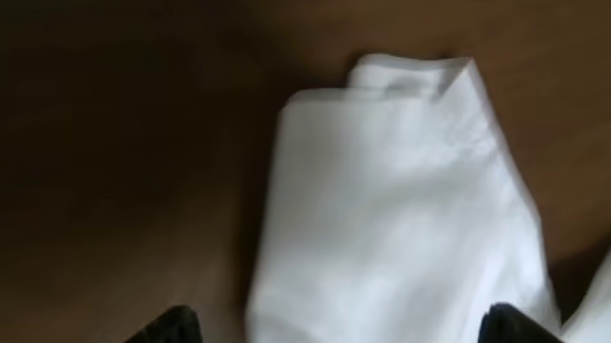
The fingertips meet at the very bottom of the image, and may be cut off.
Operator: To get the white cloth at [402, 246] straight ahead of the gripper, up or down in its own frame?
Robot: down
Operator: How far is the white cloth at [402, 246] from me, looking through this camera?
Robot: 0.163 m
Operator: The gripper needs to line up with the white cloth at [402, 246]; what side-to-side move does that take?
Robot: 0.020 m right
